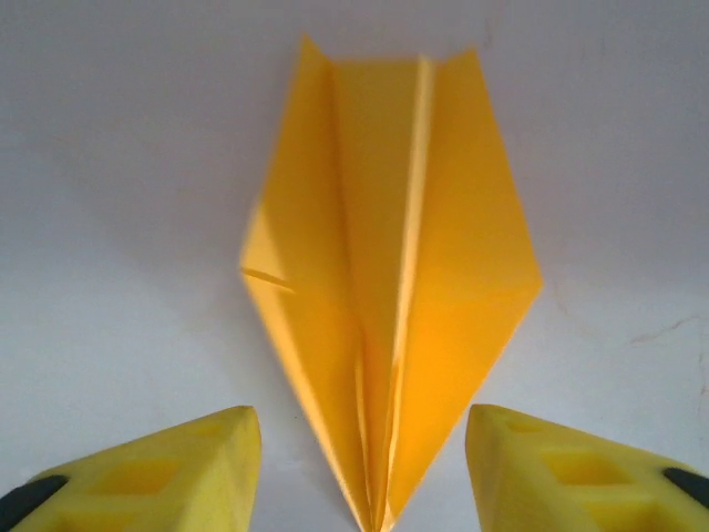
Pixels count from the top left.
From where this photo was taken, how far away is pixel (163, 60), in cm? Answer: 17.4 cm.
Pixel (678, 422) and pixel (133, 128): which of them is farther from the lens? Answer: Pixel (678, 422).
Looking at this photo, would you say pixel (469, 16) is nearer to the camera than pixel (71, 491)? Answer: No.
